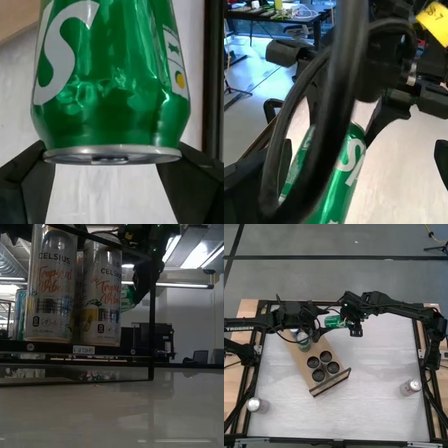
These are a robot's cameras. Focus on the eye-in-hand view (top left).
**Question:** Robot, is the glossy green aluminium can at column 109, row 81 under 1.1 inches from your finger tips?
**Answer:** nope

